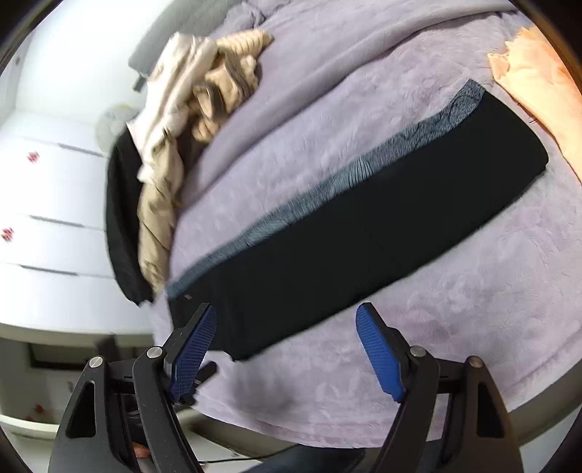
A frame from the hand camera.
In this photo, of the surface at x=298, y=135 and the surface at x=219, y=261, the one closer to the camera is the surface at x=298, y=135.
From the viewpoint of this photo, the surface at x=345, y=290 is 25 cm away.
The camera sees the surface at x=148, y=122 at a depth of 44 cm.
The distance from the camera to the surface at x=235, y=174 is 44 cm.
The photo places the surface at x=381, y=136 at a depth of 25 cm.
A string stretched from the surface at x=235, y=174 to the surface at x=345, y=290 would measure 32 cm.
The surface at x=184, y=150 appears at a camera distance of 52 cm.
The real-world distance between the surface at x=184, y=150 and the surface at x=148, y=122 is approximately 14 cm.
